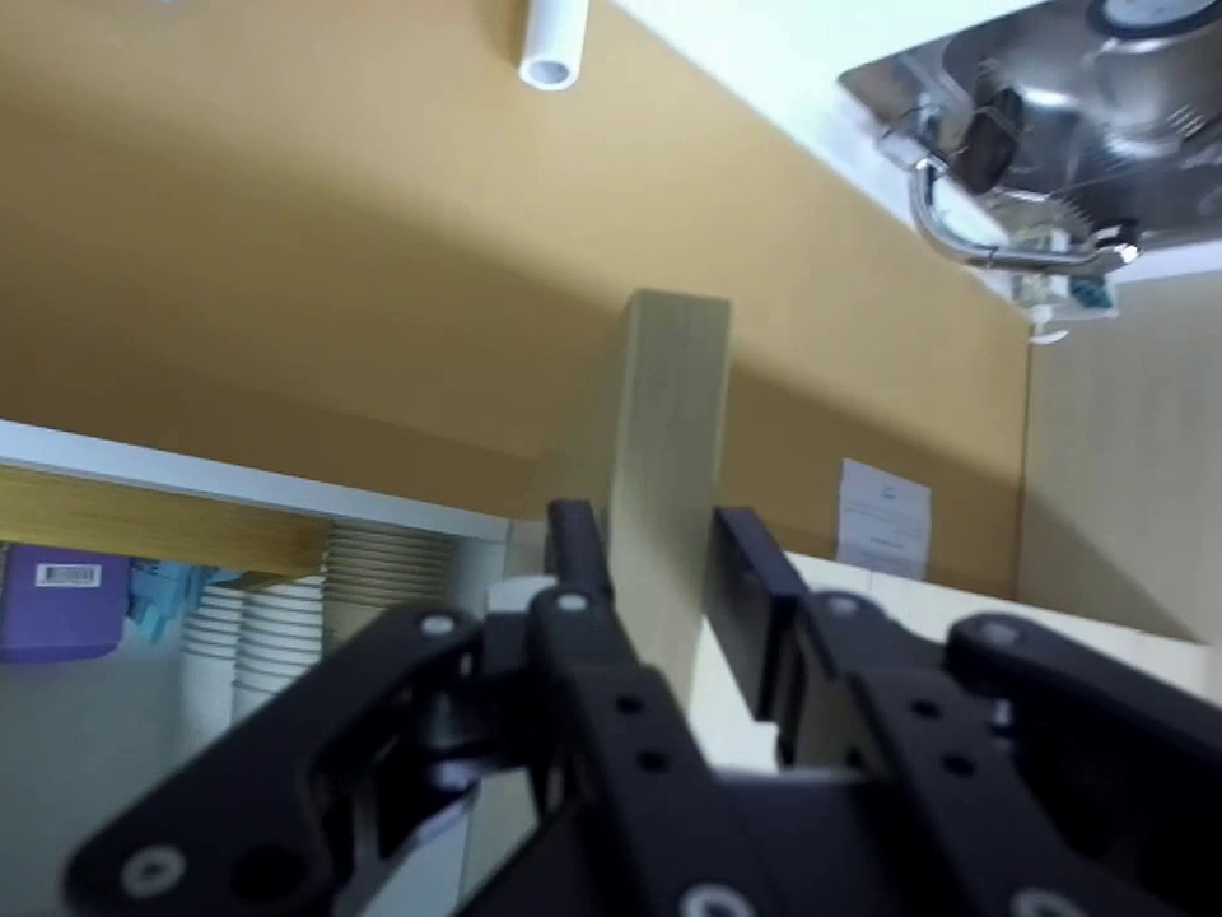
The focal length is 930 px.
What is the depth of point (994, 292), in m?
1.82
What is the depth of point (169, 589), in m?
0.53
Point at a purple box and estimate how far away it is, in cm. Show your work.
Position in the image: (61, 609)
Edges: (2, 602), (124, 615)
Size in pixels = sqrt((124 - 2)**2 + (615 - 602)**2) = 123 px
Physical size ~ 6.7 cm
Distance from the camera = focal length * physical size / size in pixels = 930 * 6.7 / 123 = 50.7 cm
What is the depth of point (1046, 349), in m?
1.92
